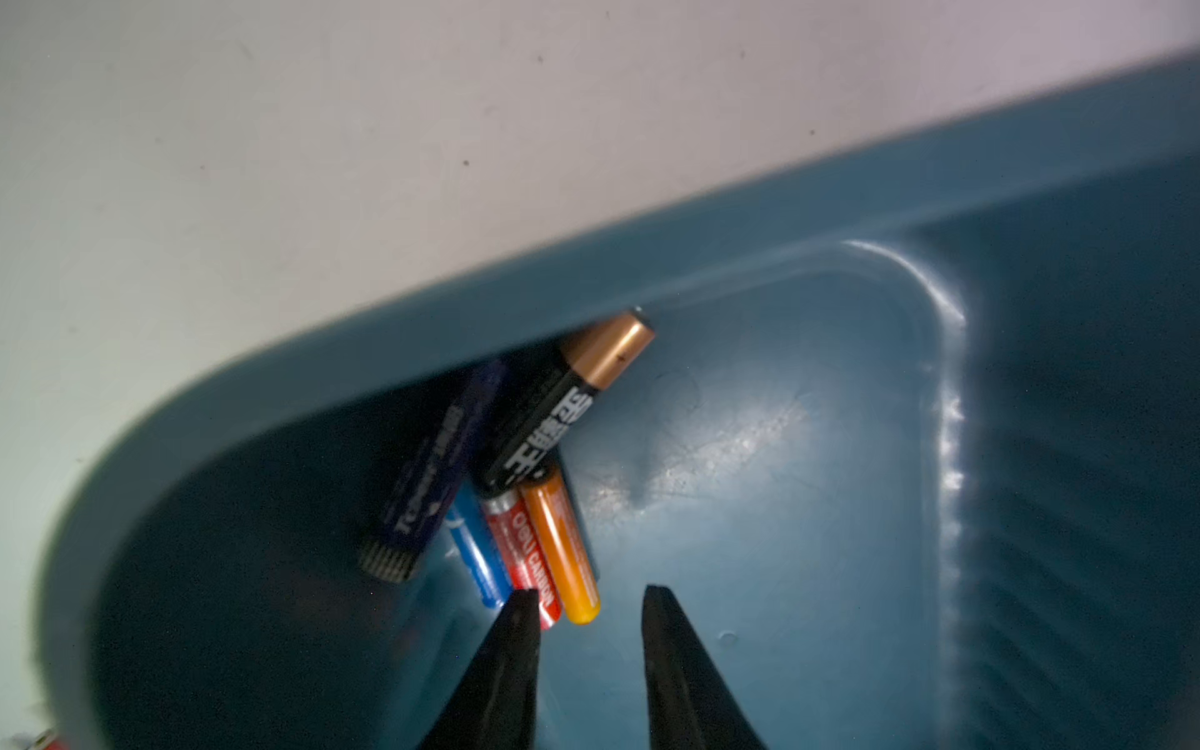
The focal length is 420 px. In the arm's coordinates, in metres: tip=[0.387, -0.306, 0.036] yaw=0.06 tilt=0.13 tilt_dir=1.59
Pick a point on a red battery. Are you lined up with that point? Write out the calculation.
Red battery: at (522, 552)
Spot straight below the gripper: (595, 535)
Offset right in the image ~ -0.019 m
Offset up in the image ~ -0.003 m
Image right, in the arm's axes = (cos(yaw), sin(yaw)) = (cos(0.06), sin(0.06)) = (0.998, 0.060)
Image up, in the arm's axes = (-sin(yaw), cos(yaw)) = (-0.060, 0.998)
Move = offset right * image right + offset up * image up = -0.019 * (0.998, 0.060) + (-0.003) * (-0.060, 0.998) = (-0.019, -0.004) m
New position = tip + move = (0.387, -0.306) + (-0.019, -0.004) = (0.368, -0.310) m
Length of the move = sqrt((-0.019)**2 + (-0.004)**2) = 0.019 m
Lined up (within 0.02 m)? 0.019 < 0.02, so yes
